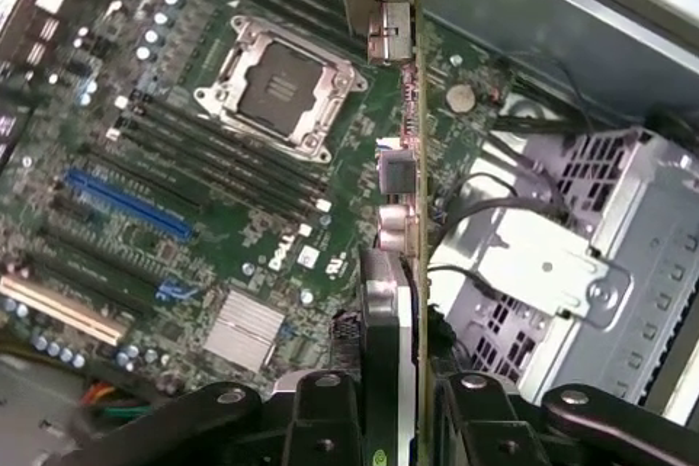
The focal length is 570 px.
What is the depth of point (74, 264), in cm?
38.5
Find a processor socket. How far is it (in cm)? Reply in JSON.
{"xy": [281, 90], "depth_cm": 39.1}
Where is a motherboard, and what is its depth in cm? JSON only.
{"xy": [178, 217], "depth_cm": 38.9}
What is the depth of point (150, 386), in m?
0.378
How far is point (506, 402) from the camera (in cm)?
9.8
